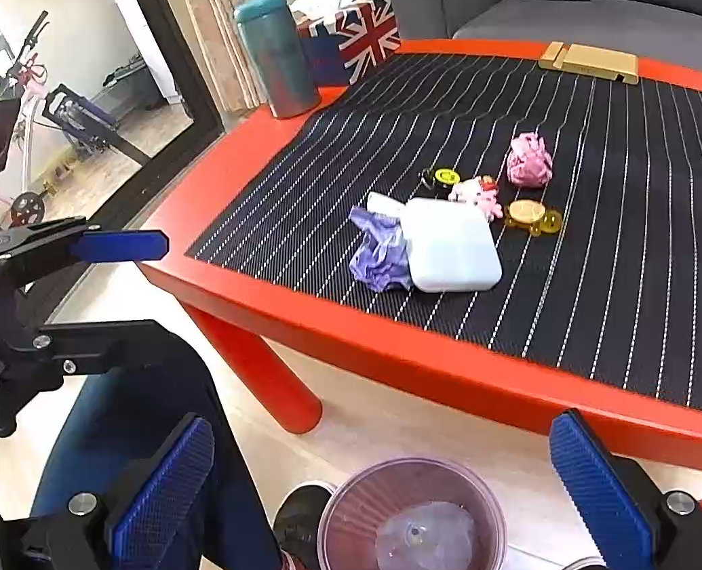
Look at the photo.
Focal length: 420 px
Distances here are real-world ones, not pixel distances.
The spot at pixel (47,293) and the spot at pixel (119,97): distance? Roughly is fine. Reply in plain English. Approximately 1858 mm.
The spot at pixel (237,76) and the spot at pixel (307,323): distance? Roughly is fine. Reply in plain English. Approximately 1460 mm.
The spot at pixel (416,298) and the spot at pixel (122,313): distance? Roughly is fine. Reply in plain English. Approximately 1134 mm.
Give me the depth of the spot at pixel (47,293). Roughly is fine. Reply in plain English. Looks like 1196 mm.
distance from camera to the spot at pixel (416,298)? Roughly is fine. Reply in plain English. That's 258 mm.
Looking at this photo, what's the depth of the spot at pixel (74,155)? Roughly is fine. Reply in plain English. I'd estimate 2188 mm.
What depth would a depth sensor at the camera report for the spot at pixel (119,97)? Roughly is fine. Reply in plain English. Its depth is about 2375 mm.
Along the optical axis, what's the offset from the spot at pixel (307,323) to the spot at pixel (122,313)? Roughly is fine. Reply in plain English. About 852 mm.
